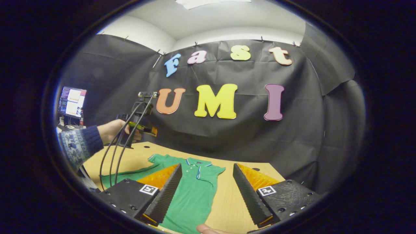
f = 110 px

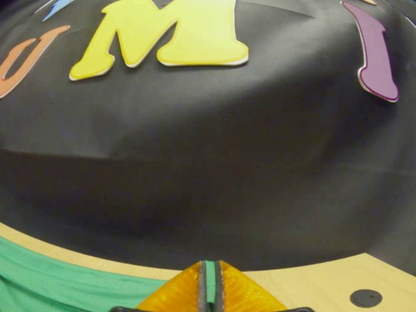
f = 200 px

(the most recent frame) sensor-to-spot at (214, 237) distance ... 271 mm
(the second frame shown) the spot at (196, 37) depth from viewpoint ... 276 mm
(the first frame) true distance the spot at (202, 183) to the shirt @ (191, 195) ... 102 mm
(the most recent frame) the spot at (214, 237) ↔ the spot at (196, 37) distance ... 368 mm
